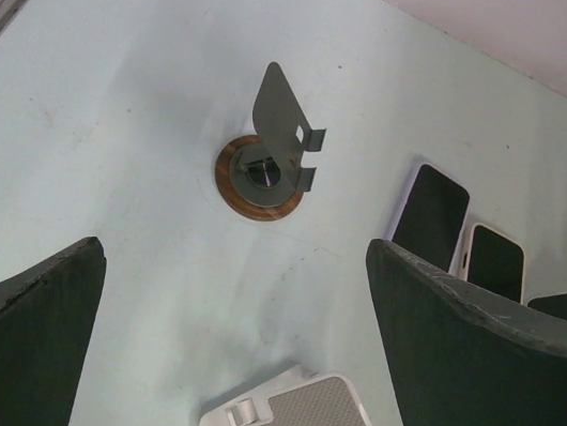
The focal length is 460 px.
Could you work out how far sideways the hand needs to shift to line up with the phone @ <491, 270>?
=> Right by 0.278 meters.
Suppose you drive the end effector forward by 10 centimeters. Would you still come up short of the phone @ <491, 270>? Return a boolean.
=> True
